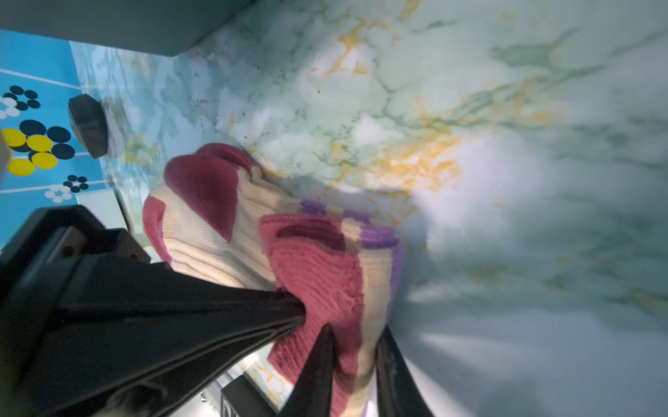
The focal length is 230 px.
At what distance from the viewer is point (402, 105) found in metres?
0.077

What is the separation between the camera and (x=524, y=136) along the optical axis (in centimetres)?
6.0

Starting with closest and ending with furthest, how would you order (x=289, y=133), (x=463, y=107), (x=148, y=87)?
(x=463, y=107)
(x=289, y=133)
(x=148, y=87)

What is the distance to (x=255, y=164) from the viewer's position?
5.10 inches

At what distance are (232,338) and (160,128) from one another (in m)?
0.211

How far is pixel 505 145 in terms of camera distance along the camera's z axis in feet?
0.205

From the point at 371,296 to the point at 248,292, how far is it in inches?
2.27

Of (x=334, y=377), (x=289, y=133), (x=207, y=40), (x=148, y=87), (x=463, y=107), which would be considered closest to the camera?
(x=463, y=107)

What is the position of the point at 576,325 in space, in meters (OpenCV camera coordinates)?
(0.058, 0.030, 0.060)

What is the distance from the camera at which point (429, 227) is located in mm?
79

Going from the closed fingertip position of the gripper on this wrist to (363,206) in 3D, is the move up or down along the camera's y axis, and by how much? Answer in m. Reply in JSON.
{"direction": "up", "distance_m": 0.049}

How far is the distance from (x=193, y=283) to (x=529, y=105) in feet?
0.408

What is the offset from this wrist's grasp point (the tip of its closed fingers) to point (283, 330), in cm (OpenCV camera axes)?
(-3.0, 0.3, 1.0)

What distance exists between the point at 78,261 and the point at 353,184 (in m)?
0.102

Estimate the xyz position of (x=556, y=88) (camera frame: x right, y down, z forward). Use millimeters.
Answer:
(48, -25, 55)

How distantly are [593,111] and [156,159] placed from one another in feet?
1.023

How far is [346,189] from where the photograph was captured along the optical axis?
0.318 feet

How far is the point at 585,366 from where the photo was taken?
0.200ft

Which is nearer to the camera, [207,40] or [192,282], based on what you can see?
[192,282]

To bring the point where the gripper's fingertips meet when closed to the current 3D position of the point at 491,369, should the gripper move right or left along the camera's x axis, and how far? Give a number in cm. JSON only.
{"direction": "right", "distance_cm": 4.6}

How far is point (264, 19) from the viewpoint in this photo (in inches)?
4.23

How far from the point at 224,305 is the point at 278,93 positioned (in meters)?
0.091

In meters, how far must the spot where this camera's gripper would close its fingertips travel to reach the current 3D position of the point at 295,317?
0.025

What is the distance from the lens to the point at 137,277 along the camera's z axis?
0.086m

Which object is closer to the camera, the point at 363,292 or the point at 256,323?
the point at 363,292

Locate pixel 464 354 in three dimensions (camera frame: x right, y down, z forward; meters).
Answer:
(0.038, 0.049, 0.080)

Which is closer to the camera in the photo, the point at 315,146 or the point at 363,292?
the point at 363,292
